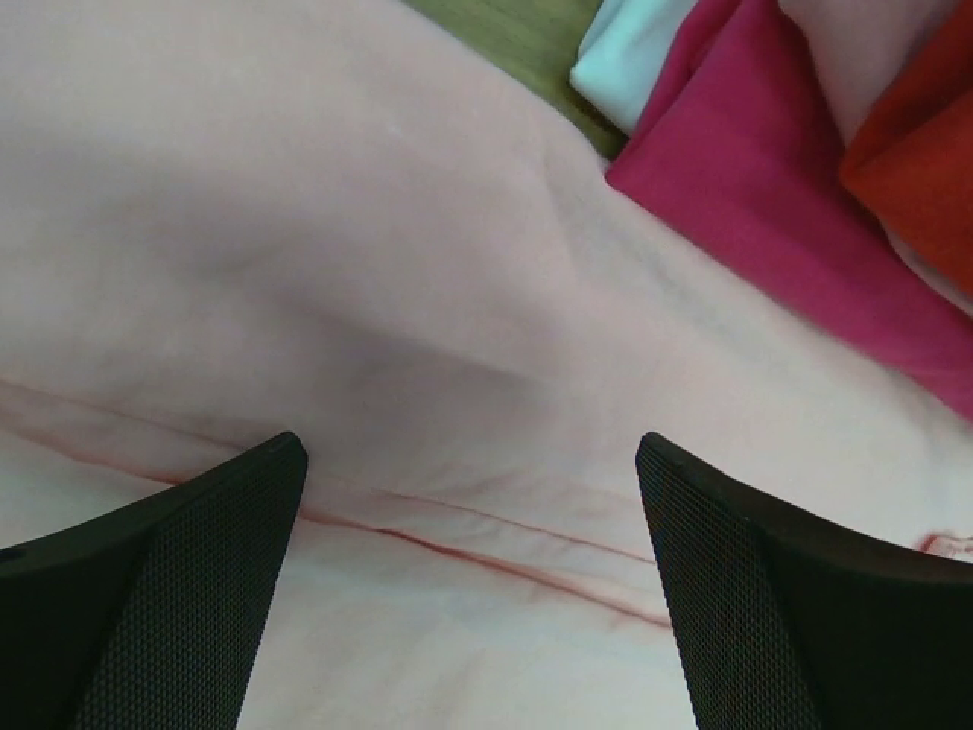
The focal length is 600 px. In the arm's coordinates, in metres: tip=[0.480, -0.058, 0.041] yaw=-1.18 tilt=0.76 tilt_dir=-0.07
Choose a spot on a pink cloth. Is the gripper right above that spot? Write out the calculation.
Pink cloth: at (732, 155)
Going straight down, the gripper lands at: (438, 425)
Offset right in the image ≈ 0.064 m
Offset up in the image ≈ 0.071 m
Image right, in the arm's axes = (cos(yaw), sin(yaw)) = (cos(-1.18), sin(-1.18)) = (0.381, -0.925)
Image up, in the arm's axes = (-sin(yaw), cos(yaw)) = (0.925, 0.381)
Move = offset right * image right + offset up * image up = 0.064 * (0.381, -0.925) + 0.071 * (0.925, 0.381) = (0.090, -0.032) m
Goal = tip + move = (0.480, -0.058) + (0.090, -0.032) = (0.570, -0.090) m
Length of the move = sqrt(0.090^2 + (-0.032)^2) = 0.096 m
Lined up (within 0.02 m)? 0.096 >= 0.02, so no
